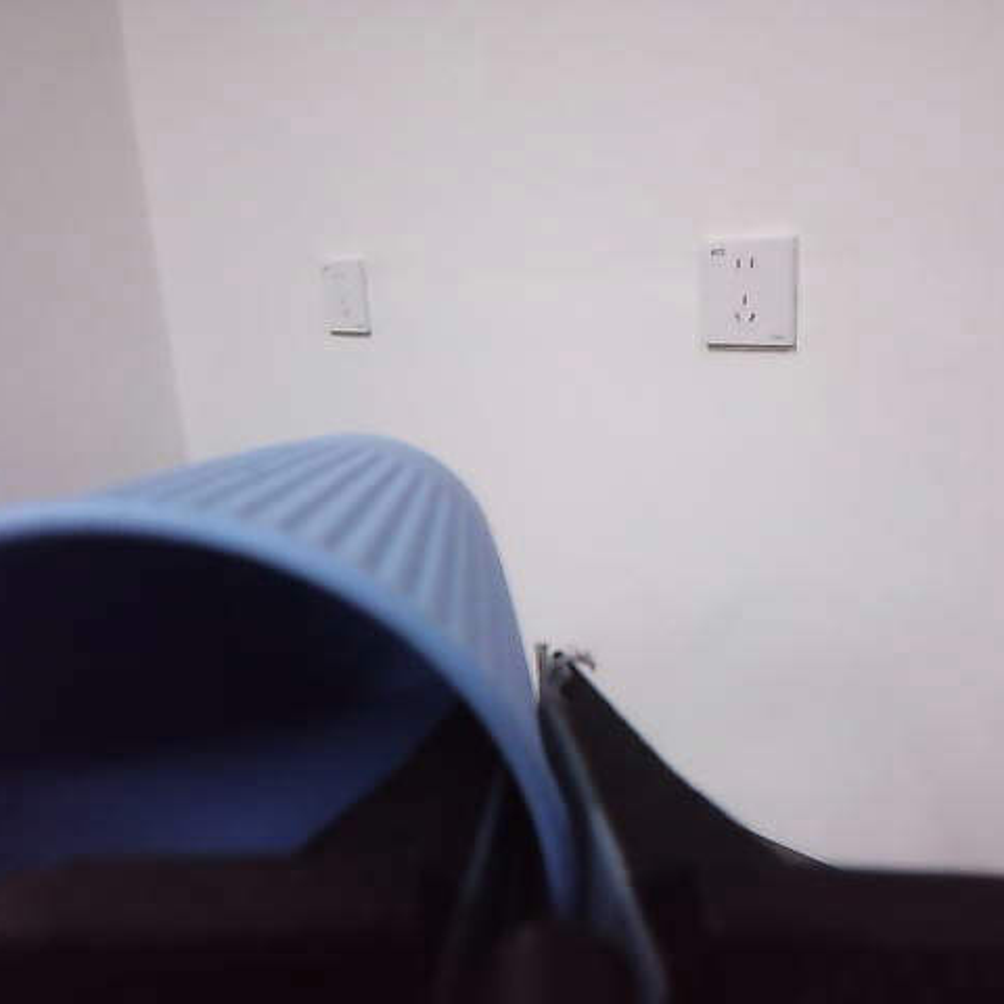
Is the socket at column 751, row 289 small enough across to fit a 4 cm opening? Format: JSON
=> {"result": false}
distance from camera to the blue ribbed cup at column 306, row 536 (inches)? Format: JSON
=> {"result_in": 3.8}
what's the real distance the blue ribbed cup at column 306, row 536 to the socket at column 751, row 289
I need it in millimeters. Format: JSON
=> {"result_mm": 699}
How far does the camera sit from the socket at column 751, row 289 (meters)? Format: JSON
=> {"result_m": 0.746}
